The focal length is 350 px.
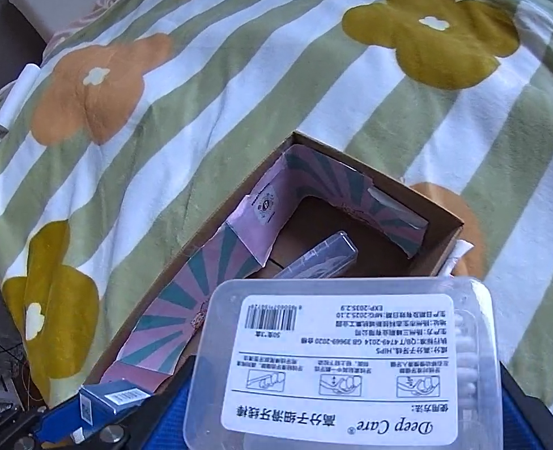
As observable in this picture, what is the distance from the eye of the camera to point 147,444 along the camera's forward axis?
2.65 inches

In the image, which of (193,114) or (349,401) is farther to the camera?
(193,114)

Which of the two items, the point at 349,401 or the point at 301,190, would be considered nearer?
the point at 349,401

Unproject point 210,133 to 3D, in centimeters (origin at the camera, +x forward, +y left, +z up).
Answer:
(43.1, 8.7, 11.7)

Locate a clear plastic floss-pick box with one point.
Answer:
(347, 373)

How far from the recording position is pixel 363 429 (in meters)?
0.069

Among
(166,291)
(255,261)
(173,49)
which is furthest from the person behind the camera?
(173,49)

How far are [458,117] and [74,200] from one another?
515 mm

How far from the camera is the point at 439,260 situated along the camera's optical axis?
0.221m

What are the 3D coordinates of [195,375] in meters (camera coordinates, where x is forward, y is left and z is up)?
(0.092, 0.025, -0.043)

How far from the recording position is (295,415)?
0.077 m

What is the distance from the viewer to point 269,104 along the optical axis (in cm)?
42.4

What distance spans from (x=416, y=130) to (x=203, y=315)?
0.984ft

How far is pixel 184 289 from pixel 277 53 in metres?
0.348

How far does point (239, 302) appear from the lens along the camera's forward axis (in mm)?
103

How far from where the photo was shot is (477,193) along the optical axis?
318 millimetres

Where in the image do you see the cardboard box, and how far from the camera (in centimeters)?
(446, 226), 24.0 centimeters

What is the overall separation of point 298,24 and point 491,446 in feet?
1.799

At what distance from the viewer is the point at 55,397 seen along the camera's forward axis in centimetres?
30.3
